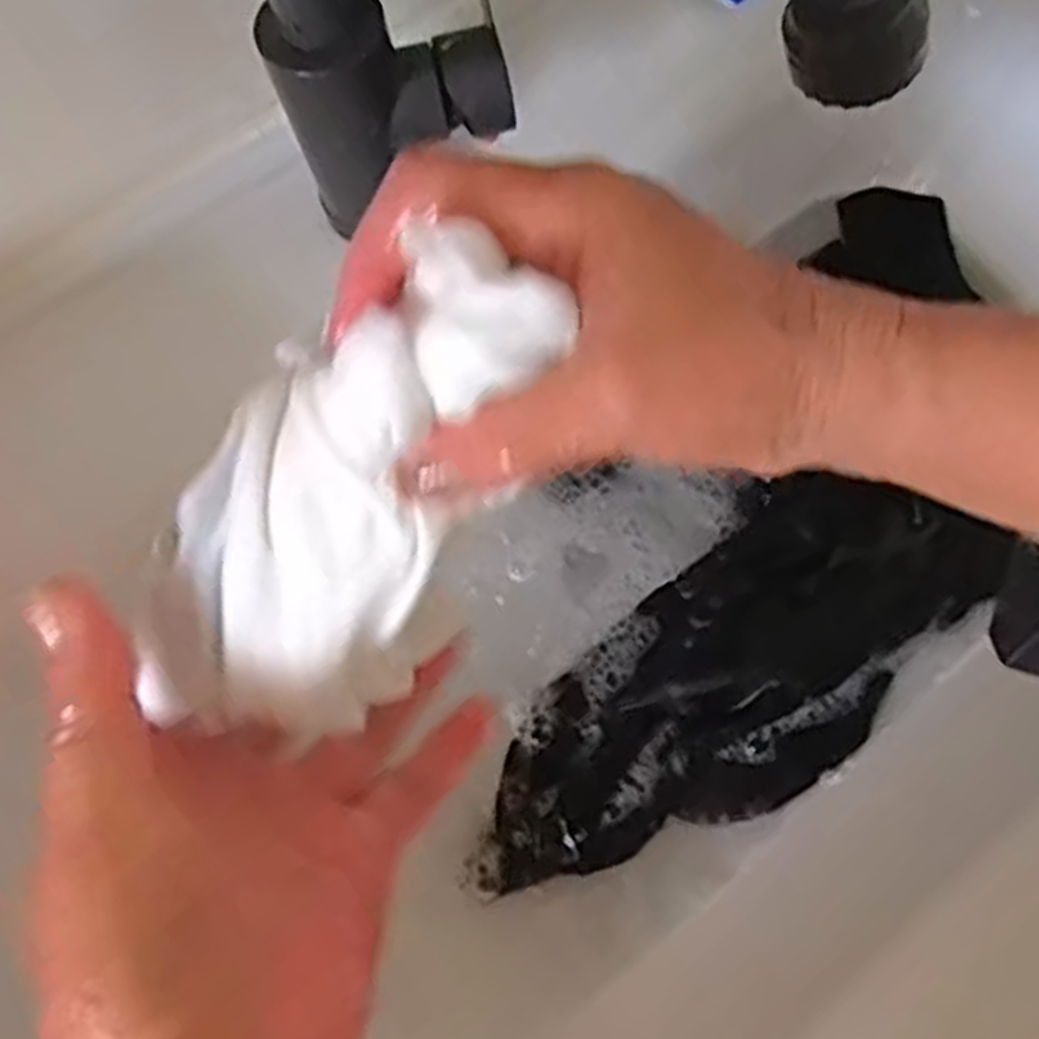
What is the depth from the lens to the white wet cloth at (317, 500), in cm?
26.3
